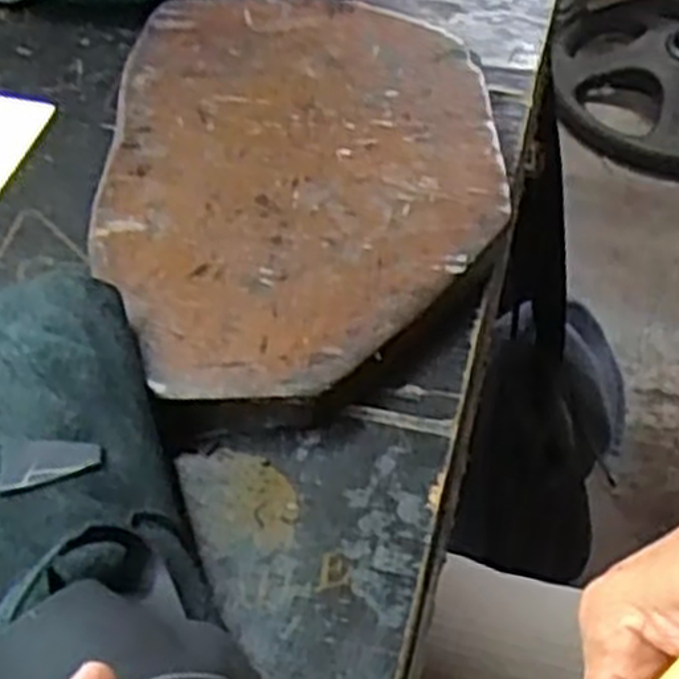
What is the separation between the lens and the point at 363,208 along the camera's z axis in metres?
0.461

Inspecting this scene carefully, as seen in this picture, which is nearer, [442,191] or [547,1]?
[442,191]

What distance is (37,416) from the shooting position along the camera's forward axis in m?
0.354

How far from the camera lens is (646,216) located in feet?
5.212

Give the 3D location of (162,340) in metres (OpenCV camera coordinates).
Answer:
(-0.067, 0.001, 0.413)

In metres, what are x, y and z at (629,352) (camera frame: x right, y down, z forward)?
(0.392, 0.018, 1.401)

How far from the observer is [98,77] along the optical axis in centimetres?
57.3

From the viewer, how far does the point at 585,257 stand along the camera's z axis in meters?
1.510

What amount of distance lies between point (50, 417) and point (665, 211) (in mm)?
1399

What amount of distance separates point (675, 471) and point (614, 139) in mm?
648

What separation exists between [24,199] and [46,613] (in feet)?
0.906

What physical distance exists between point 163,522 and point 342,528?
6.8 centimetres

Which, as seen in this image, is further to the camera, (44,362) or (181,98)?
(181,98)

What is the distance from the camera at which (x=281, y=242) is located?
0.449 m

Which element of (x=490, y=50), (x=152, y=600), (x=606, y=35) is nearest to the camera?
(x=152, y=600)

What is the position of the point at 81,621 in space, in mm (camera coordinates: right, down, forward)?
(-67, 73, 272)

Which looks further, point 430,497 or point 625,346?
point 625,346

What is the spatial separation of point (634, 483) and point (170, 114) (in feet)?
3.016

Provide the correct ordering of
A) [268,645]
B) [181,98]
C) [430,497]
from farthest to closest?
1. [181,98]
2. [430,497]
3. [268,645]

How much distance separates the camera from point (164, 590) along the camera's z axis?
31.1 cm

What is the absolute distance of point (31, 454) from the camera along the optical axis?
34.1 cm

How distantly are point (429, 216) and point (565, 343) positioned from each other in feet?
1.723

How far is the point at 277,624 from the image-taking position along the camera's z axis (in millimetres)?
345
